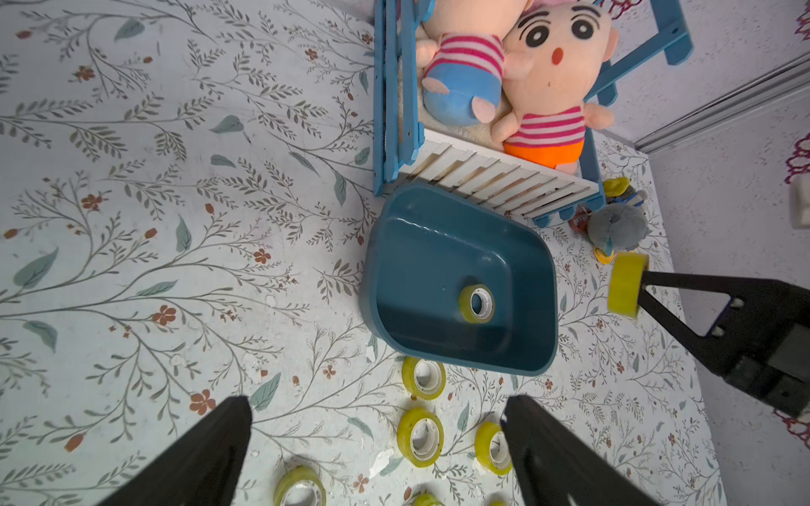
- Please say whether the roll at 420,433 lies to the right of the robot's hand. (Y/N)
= Y
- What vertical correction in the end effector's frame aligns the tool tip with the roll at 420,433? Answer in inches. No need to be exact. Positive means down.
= 9
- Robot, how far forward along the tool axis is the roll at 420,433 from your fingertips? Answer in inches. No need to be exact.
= 5
